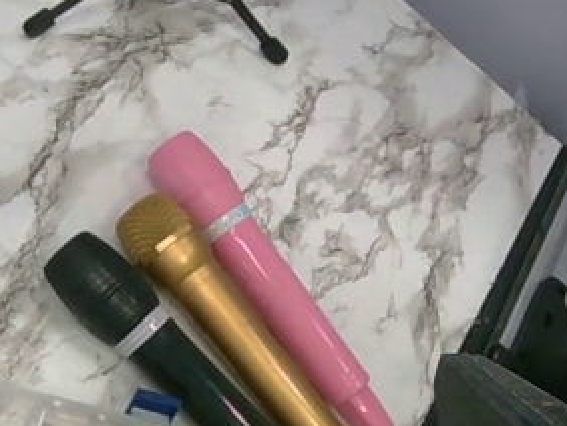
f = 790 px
Input: Where along the depth axis is the spot at pixel (290, 332), counting from the camera? Tell me briefly.
Output: About 49.7 cm.
Input: Let me know the depth of the spot at pixel (352, 107). Tell me briefly.
Output: 65.3 cm, roughly.
Input: Now determine: the spot at pixel (91, 280) or the spot at pixel (435, 338), which is farther from the camera? Tell me briefly.
Output: Looks like the spot at pixel (435, 338).
Input: how far away is the spot at pixel (77, 392) from the camera in this shot
Tell me briefly.
Output: Approximately 44.0 cm.
